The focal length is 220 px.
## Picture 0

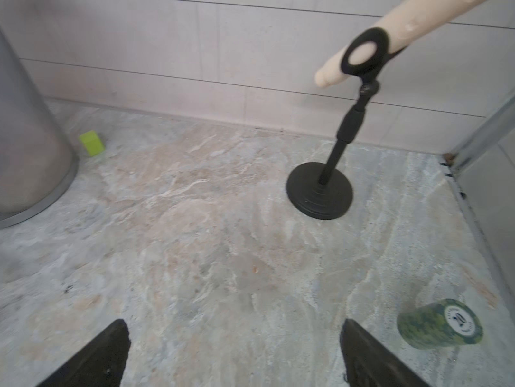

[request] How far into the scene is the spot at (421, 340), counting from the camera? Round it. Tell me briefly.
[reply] Looks like 27 centimetres.
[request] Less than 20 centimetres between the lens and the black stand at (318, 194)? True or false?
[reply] false
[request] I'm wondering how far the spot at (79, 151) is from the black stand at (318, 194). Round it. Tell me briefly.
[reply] Around 48 centimetres.
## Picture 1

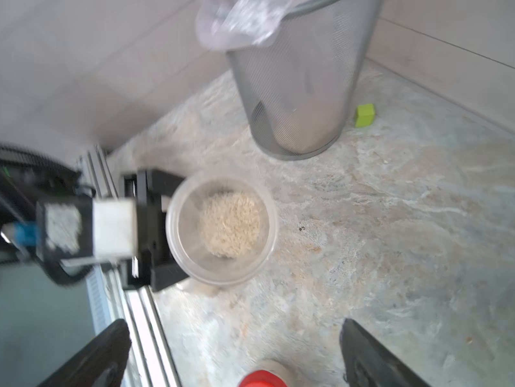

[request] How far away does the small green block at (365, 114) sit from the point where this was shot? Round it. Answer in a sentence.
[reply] It's 49 centimetres away.
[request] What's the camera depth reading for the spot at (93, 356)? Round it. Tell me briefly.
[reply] 6 centimetres or so.
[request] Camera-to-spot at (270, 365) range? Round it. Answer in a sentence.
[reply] The spot at (270, 365) sits about 32 centimetres away.
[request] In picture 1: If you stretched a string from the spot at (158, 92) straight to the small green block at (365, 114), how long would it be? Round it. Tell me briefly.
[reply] Straight line: 60 centimetres.
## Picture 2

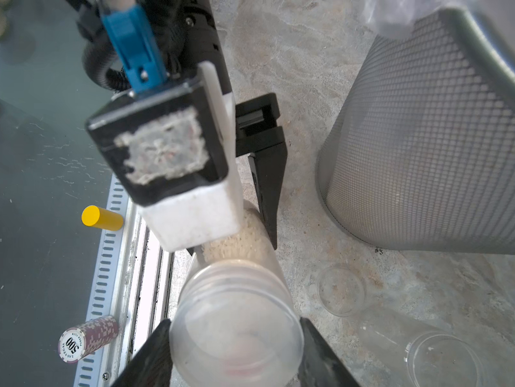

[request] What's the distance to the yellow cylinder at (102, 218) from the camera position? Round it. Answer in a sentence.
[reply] It's about 31 centimetres away.
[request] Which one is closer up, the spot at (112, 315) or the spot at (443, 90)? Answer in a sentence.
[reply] It looks like the spot at (443, 90) is nearer.
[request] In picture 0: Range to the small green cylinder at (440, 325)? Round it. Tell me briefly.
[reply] Somewhere near 24 centimetres.
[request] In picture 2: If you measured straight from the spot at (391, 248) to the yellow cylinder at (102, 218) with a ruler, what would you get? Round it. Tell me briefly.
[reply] Just about 44 centimetres.
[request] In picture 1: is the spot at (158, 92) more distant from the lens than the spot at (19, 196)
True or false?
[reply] true
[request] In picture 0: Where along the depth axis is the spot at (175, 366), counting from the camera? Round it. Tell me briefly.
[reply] Looks like 23 centimetres.
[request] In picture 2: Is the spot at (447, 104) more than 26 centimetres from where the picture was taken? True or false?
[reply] false
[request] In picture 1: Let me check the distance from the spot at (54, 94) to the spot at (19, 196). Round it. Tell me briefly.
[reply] ~58 centimetres
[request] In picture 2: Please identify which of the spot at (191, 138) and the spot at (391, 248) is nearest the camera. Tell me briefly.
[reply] The spot at (191, 138).
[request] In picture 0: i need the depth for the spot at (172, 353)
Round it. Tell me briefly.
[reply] Around 24 centimetres.
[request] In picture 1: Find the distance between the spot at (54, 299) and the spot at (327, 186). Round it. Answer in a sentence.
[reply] It's about 66 centimetres.
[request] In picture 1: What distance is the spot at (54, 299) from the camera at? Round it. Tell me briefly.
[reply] Estimated at 44 centimetres.
